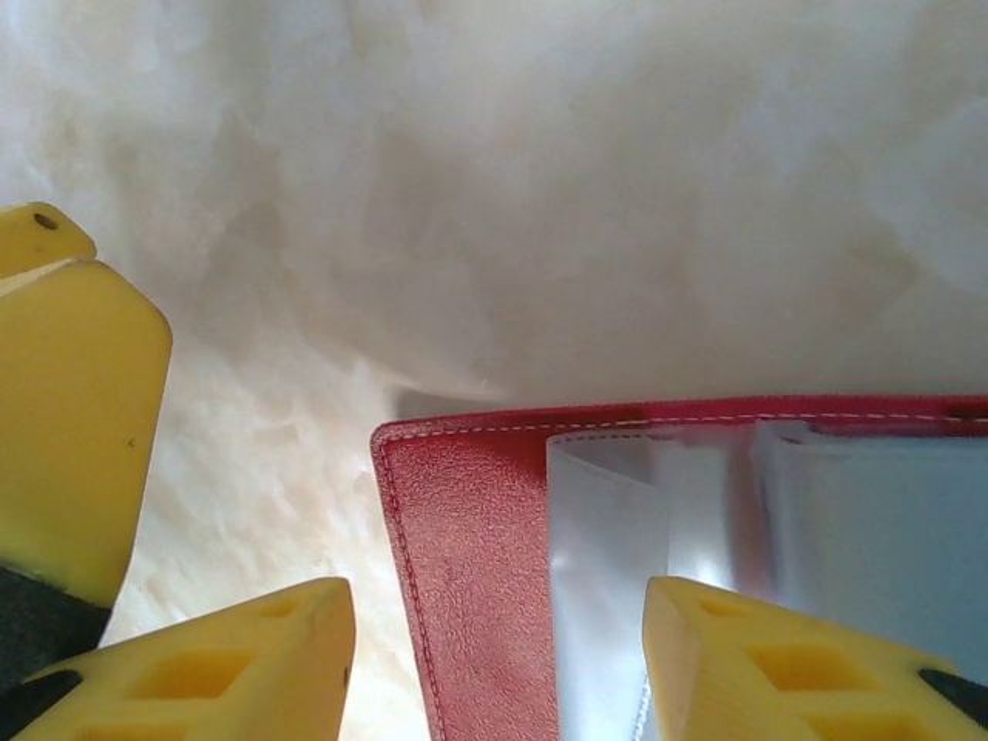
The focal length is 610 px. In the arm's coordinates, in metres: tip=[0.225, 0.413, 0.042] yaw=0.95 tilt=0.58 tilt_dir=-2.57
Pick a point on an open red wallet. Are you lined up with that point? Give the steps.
Open red wallet: pixel (463, 587)
Going straight down, the gripper lands at: (556, 546)
Error right in the image ≈ -0.022 m
Error up in the image ≈ -0.018 m
Image right, in the arm's axes = (cos(yaw), sin(yaw)) = (cos(0.95), sin(0.95)) = (0.582, 0.813)
Image up, in the arm's axes = (-sin(yaw), cos(yaw)) = (-0.813, 0.582)
Move = error right × image right + error up × image up = -0.022 × (0.582, 0.813) + (-0.018) × (-0.813, 0.582) = (0.002, -0.028) m
Target = tip + move = (0.225, 0.413) + (0.002, -0.028) = (0.227, 0.385) m
Distance to move = √(0.002² + (-0.028)²) = 0.028 m
Lined up (within 0.02 m)? 0.028 ≥ 0.02, so no
